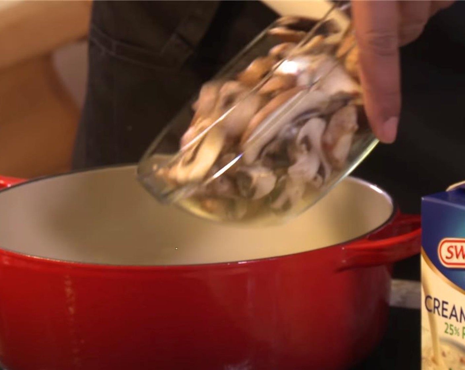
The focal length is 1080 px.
the pot handle located at (385,244) depth value: 604 mm
the sliced mushroom located at (280,123) depth value: 607 mm
longest extent of the sliced mushroom located at (280,123): 56 mm
